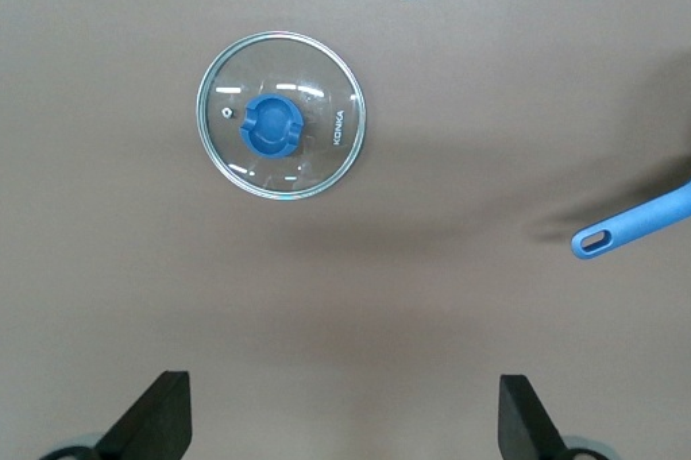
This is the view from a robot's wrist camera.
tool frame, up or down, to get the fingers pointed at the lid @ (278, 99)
Shift up.

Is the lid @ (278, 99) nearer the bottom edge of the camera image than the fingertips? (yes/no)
No.

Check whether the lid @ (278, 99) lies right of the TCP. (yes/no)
No.

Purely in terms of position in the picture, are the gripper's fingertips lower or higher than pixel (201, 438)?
The gripper's fingertips are higher in the picture.

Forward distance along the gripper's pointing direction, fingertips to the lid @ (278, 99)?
33.0 cm more.

